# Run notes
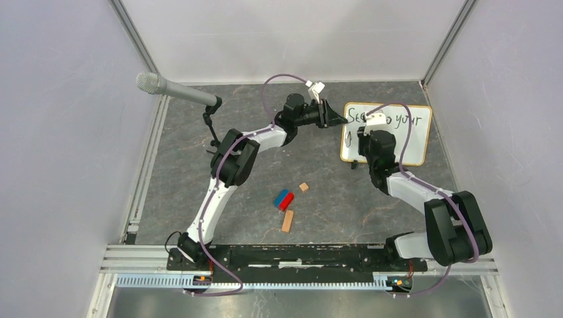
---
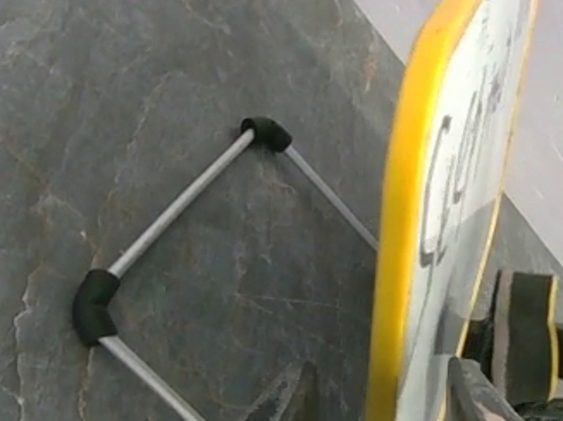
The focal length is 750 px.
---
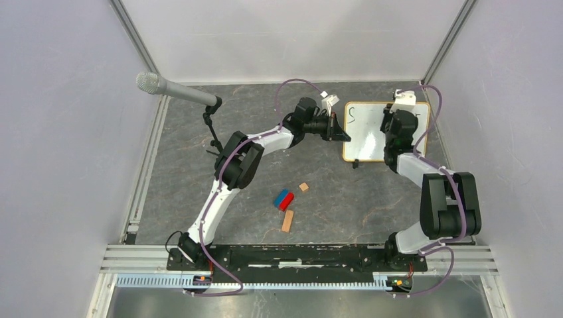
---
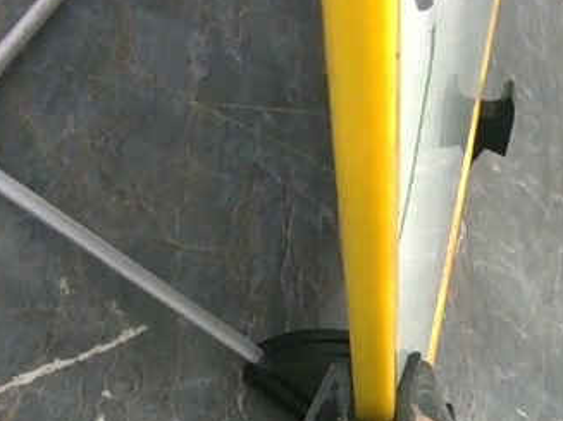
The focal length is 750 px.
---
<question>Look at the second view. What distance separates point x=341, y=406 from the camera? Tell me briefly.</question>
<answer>The camera is 31.2 cm from point x=341, y=406.</answer>
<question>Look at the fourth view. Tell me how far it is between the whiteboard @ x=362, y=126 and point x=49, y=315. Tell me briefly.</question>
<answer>roughly 14.2 cm</answer>
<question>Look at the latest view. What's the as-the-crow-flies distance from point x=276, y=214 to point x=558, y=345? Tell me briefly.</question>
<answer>About 16.9 cm apart.</answer>
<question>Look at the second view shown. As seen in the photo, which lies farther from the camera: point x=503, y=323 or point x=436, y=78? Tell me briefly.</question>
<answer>My answer is point x=503, y=323.</answer>
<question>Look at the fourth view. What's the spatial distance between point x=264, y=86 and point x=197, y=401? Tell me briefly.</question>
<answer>~11.2 cm</answer>
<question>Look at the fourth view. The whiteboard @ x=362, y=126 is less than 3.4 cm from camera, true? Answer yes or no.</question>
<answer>No</answer>
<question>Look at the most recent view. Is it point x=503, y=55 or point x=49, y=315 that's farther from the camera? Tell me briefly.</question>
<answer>Point x=503, y=55 lies farther out.</answer>
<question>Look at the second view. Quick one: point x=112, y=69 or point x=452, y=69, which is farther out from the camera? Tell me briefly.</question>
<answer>point x=112, y=69</answer>
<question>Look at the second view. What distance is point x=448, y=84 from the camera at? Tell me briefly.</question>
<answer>Approximately 12.1 cm.</answer>
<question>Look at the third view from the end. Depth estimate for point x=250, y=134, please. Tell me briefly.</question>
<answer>34.9 cm or so.</answer>
